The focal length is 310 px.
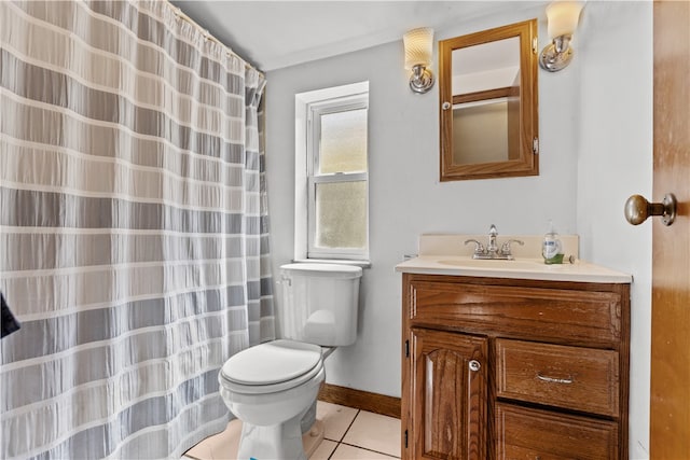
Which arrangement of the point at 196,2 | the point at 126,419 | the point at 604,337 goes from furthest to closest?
the point at 196,2, the point at 126,419, the point at 604,337

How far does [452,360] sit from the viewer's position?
41.8 inches

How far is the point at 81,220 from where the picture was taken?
41.8 inches

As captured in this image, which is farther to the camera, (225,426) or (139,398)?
(225,426)

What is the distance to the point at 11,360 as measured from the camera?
0.90 meters

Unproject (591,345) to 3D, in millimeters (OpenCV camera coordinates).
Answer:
(725, 339, 913)

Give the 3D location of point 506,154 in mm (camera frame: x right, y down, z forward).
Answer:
(772, -361, 1485)

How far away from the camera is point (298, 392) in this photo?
1.18 meters

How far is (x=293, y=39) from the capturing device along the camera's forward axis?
171 centimetres

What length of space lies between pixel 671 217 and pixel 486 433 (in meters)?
0.88

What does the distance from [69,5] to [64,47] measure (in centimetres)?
15

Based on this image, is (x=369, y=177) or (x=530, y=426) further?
(x=369, y=177)

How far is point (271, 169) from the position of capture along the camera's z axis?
1.99m

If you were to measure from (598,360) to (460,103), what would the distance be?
4.00 ft

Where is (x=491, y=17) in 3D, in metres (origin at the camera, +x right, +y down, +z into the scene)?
(0.71, -1.03, 1.50)

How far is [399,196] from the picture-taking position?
5.48 ft

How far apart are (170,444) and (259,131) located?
1.69 meters

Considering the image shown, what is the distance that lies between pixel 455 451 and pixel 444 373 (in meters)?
0.26

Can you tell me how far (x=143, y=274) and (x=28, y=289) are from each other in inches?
13.5

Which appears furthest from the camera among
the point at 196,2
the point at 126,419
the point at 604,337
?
the point at 196,2

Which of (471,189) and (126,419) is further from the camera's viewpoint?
(471,189)

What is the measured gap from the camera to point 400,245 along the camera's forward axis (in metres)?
1.66

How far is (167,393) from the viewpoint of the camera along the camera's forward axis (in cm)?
130
